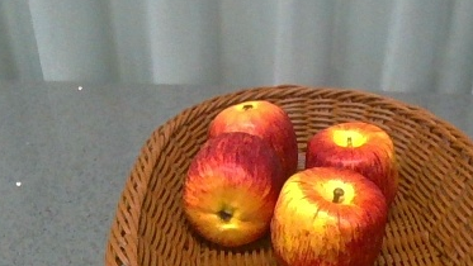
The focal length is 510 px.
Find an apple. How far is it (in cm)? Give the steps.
Location: (330, 214)
Opposite edges: (273, 214), (382, 238)
Apparent span = √((382 − 273)² + (238 − 214)²) = 112 px
True span ≈ 6.5 cm
Distance from the camera = focal length × true span / apparent span = 510 × 6.5 / 112 = 29.6 cm
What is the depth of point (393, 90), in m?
0.677
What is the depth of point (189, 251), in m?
0.328
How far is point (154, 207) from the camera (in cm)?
31.2
